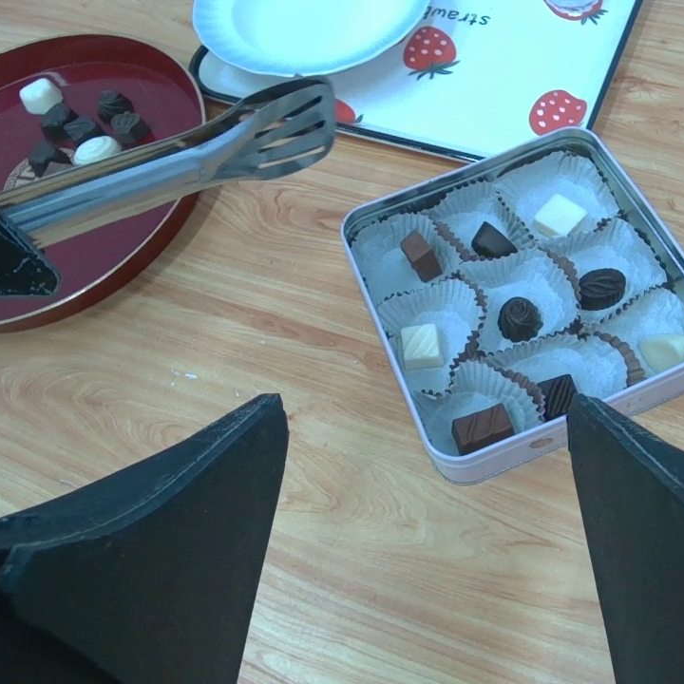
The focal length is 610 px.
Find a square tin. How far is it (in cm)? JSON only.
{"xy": [456, 177], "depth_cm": 40.8}
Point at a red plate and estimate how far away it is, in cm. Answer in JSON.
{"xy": [99, 263], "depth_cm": 47.0}
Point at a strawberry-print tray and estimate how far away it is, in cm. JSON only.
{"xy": [500, 70], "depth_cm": 51.2}
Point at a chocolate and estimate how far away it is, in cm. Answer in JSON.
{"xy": [521, 317], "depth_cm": 38.6}
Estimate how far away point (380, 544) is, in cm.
36.2
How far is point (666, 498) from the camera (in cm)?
8.4
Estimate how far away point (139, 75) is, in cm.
55.3
